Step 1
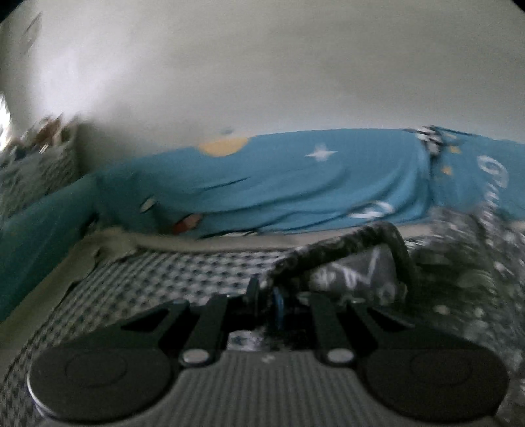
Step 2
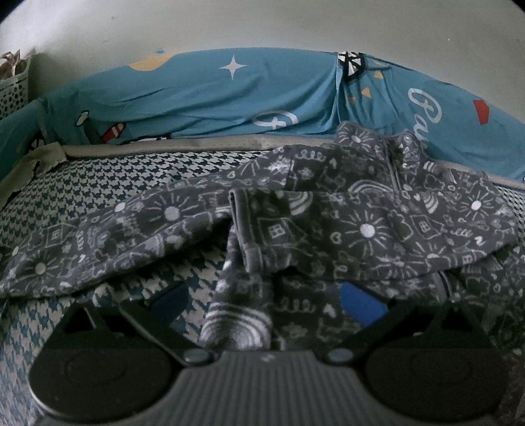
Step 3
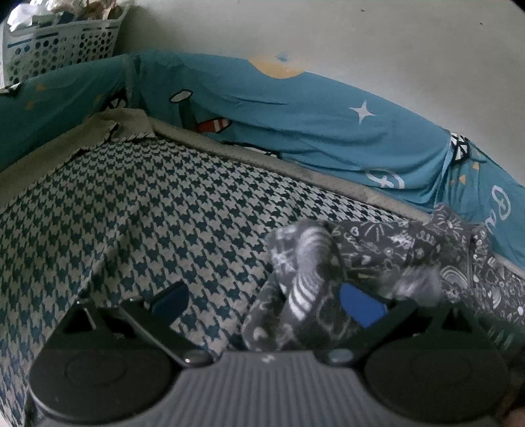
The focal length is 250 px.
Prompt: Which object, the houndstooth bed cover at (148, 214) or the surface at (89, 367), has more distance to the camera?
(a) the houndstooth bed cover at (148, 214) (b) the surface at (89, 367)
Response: (a) the houndstooth bed cover at (148, 214)

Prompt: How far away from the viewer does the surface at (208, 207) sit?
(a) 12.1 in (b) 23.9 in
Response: (a) 12.1 in

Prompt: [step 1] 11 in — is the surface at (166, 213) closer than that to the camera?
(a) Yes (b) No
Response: (b) No

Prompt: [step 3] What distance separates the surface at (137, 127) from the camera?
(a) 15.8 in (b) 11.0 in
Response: (a) 15.8 in

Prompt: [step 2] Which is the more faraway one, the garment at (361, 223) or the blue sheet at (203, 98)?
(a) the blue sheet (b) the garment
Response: (a) the blue sheet

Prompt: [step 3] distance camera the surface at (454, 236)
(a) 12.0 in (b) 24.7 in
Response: (a) 12.0 in

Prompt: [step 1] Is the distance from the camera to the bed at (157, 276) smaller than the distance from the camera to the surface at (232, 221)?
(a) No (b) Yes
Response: (b) Yes

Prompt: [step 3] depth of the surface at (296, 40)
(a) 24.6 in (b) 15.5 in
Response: (b) 15.5 in

